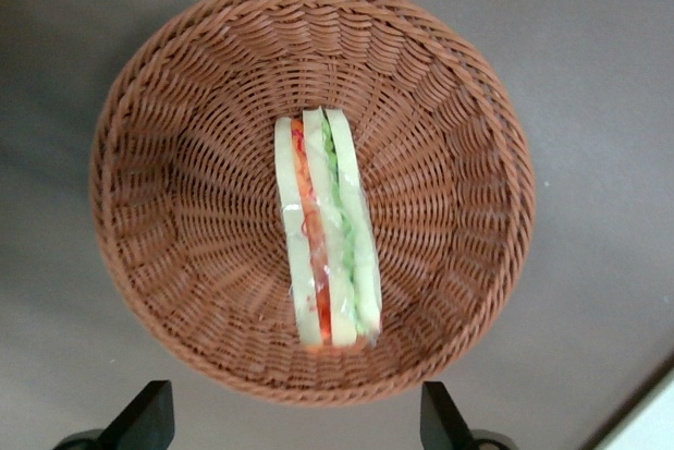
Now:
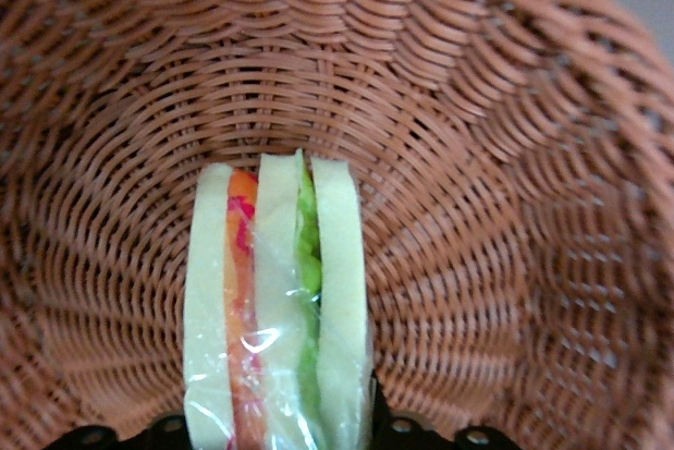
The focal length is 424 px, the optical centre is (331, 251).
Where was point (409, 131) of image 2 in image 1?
[379, 98]
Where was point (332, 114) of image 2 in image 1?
[337, 92]
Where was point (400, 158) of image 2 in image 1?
[374, 113]
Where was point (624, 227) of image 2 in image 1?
[484, 140]
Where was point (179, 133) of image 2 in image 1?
[256, 108]
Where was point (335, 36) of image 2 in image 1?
[337, 51]
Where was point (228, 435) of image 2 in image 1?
[300, 232]
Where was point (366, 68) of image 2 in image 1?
[354, 66]
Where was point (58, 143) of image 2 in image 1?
[191, 117]
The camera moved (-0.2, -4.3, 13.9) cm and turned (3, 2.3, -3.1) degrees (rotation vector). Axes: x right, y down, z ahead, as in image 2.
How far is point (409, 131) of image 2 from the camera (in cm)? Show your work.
Match in image 1: (379, 98)
Lens distortion: small
Corrected for the turn = (379, 98) rotated by (-3, -2.3, 3.1) degrees = (369, 125)
Shift in x = 369 - 409 = -40 px
Pixels from centre = 369 - 331 = 38 px
Depth = (focal length × move right - pixels from centre × move ahead) / shift = (424 × (-0.2) - 38 × 13.9) / (-40) = (-84.8 - 528.2) / (-40) = -613 / (-40) = 15.3 cm
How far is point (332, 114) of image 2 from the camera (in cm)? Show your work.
Match in image 1: (337, 92)
Lens distortion: small
Corrected for the turn = (337, 92) rotated by (-3, -2.3, 3.1) degrees = (328, 117)
Shift in x = 328 - 332 = -4 px, too small to triangulate
Depth by eye ≈ 15.5 cm
